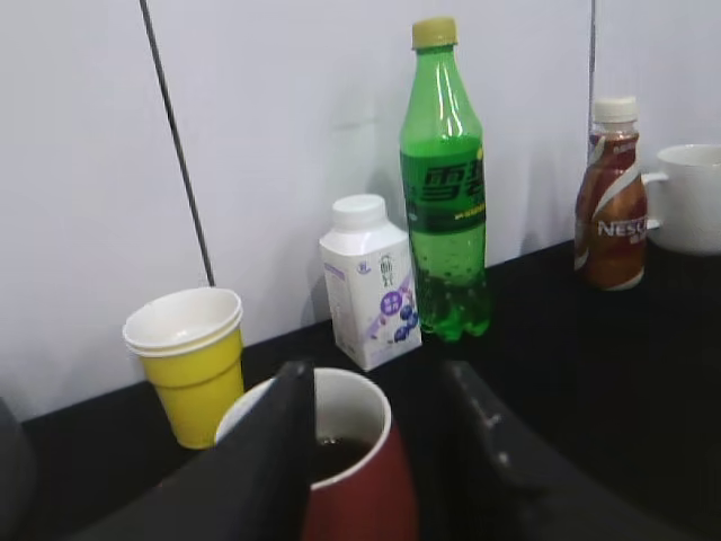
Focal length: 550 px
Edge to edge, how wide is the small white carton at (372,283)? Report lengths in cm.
6.5 cm or so.

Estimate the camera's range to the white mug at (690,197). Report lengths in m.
0.511 m or so.

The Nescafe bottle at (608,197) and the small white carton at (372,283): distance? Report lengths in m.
0.213 m or so.

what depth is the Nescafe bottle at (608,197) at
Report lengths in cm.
Roughly 45.2 cm from the viewpoint.

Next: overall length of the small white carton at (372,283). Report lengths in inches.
Looks like 4.9 in.

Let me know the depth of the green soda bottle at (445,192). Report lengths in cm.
Depth: 38.5 cm.

